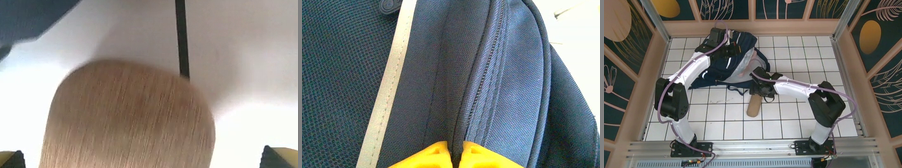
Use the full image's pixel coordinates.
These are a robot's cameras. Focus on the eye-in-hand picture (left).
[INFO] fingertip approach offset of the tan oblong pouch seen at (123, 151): 2.0 centimetres
